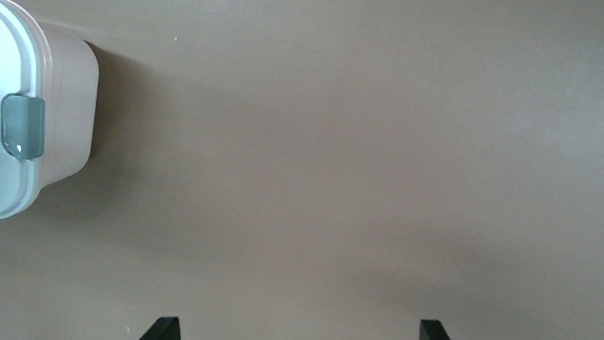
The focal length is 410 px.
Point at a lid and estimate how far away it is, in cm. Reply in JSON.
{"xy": [18, 106], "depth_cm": 40.9}
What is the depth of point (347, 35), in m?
0.533
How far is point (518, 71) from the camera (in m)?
0.533
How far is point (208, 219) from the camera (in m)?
0.595
